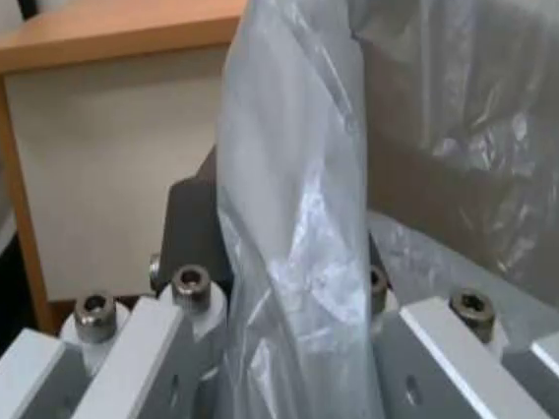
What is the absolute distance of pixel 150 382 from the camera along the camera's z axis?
74 mm

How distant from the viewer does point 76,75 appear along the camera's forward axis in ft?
1.032

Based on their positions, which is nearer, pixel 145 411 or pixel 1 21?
pixel 145 411

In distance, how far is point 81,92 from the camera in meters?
0.320

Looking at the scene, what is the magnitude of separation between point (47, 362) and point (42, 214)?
31.1cm

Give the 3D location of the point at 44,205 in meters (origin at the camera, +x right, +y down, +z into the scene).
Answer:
(-0.179, -0.002, 0.350)

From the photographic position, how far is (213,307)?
9.8 cm

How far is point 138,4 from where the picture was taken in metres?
0.381

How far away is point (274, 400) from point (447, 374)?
0.031 metres

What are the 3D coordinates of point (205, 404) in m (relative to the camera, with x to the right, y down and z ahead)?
(-0.015, 0.029, 0.098)

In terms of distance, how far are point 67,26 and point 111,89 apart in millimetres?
52

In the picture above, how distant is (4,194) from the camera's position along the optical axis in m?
0.431

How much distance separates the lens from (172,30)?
284mm

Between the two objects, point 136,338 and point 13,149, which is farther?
point 13,149

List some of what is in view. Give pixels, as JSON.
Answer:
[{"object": "garbage bag", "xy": [317, 220]}]

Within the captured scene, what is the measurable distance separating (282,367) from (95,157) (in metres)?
0.282

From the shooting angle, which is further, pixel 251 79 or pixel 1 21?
pixel 1 21

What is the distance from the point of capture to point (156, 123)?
0.329 meters
